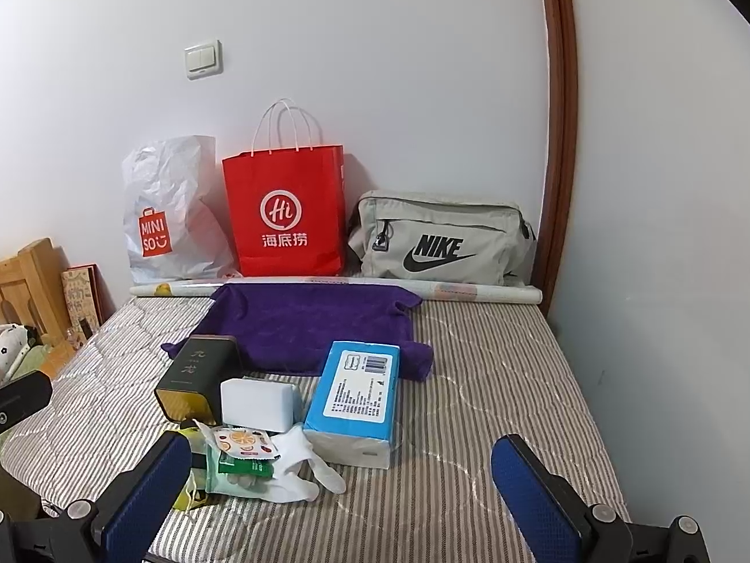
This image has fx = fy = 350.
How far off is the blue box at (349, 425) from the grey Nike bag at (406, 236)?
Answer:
43.2 cm
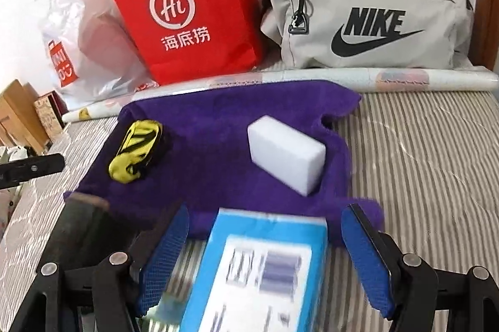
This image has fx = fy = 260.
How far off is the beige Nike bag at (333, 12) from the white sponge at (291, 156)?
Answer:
22.7 cm
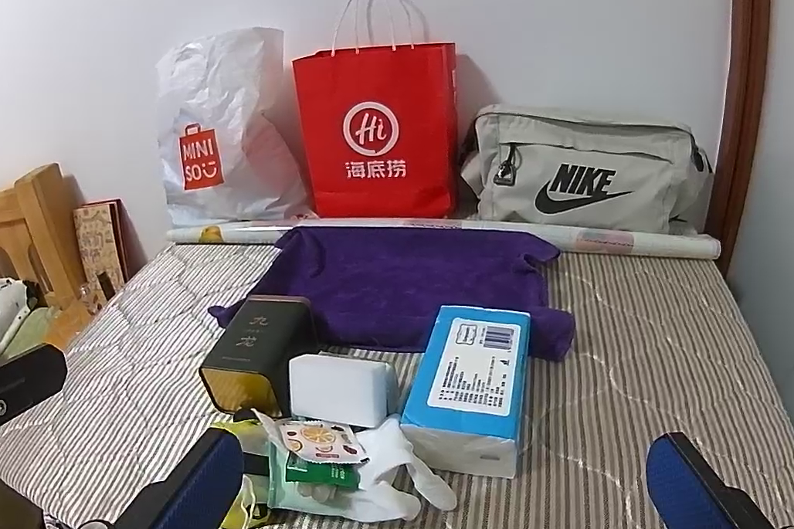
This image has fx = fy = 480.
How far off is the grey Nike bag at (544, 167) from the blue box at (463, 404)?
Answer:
41.7 cm
